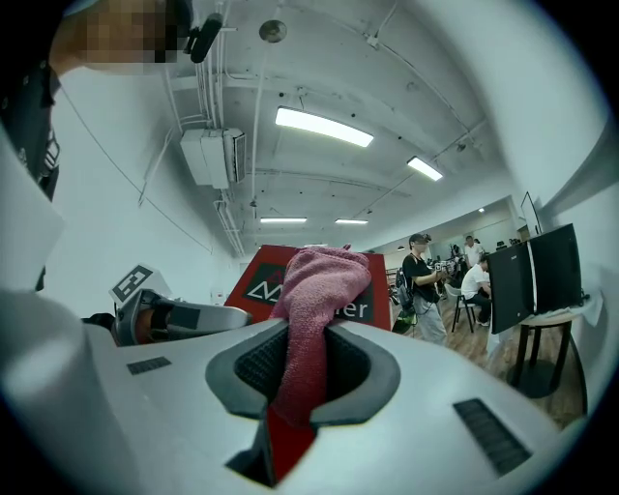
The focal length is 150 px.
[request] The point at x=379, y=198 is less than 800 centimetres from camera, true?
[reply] yep
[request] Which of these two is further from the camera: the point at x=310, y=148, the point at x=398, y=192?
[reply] the point at x=398, y=192
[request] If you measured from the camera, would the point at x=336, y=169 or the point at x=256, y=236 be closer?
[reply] the point at x=336, y=169
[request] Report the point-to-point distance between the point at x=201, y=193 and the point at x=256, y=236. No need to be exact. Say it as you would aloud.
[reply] three hundred twenty-seven centimetres
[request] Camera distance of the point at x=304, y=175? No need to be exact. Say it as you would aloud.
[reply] two hundred ninety-two centimetres
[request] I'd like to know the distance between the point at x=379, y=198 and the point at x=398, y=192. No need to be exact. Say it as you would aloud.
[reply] seventy-two centimetres
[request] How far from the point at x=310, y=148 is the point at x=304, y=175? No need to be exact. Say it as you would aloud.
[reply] sixty-seven centimetres
